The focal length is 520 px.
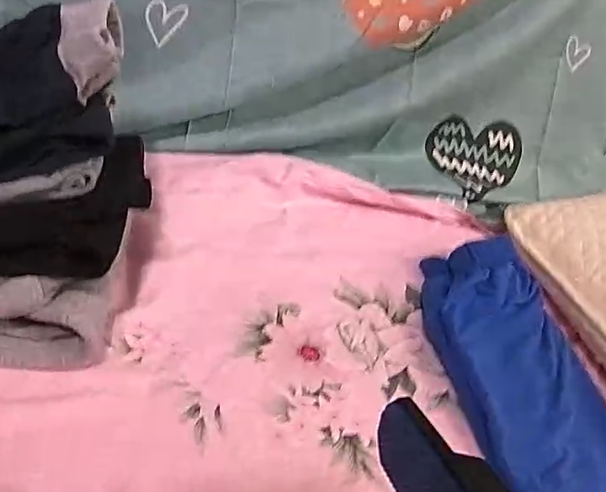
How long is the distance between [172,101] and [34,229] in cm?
27.0

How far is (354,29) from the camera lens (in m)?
0.511

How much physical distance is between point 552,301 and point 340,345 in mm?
281

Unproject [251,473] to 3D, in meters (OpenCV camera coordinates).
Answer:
(-0.025, 0.133, 0.283)

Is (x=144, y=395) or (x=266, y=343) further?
(x=266, y=343)

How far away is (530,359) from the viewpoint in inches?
16.43

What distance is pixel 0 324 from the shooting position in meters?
0.294

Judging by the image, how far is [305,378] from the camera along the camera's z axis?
1.181ft

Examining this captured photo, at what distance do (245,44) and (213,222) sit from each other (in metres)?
0.187

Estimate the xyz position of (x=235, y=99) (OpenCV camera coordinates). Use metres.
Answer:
(-0.065, -0.150, 0.515)

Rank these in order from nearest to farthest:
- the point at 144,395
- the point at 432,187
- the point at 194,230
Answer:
the point at 144,395, the point at 194,230, the point at 432,187

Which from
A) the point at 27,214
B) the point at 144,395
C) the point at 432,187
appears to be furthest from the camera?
the point at 432,187

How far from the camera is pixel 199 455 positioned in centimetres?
28.4

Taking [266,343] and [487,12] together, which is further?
[487,12]

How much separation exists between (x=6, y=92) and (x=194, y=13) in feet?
0.826

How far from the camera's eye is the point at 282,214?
0.512 m

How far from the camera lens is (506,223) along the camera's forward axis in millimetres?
582

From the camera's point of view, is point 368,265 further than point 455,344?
Yes

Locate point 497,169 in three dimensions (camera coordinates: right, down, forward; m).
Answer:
(0.264, -0.100, 0.656)

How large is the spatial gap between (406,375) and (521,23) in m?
0.462

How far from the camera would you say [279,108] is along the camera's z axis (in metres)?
0.541

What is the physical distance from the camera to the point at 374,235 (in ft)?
1.748

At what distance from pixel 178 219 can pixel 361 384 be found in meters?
0.215
